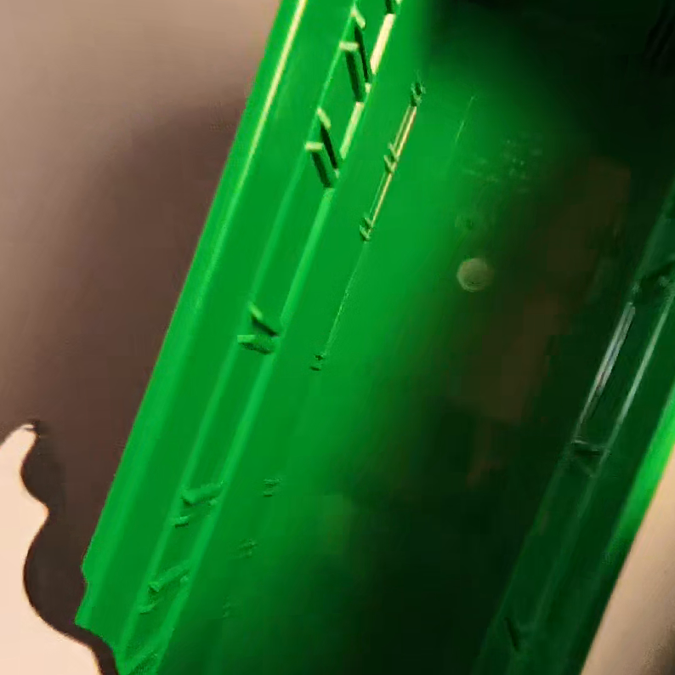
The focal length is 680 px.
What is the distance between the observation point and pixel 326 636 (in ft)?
0.730

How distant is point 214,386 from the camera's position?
0.161 m

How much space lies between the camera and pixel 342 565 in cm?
22.5

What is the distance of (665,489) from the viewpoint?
0.867 feet

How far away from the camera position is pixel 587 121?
0.231 meters
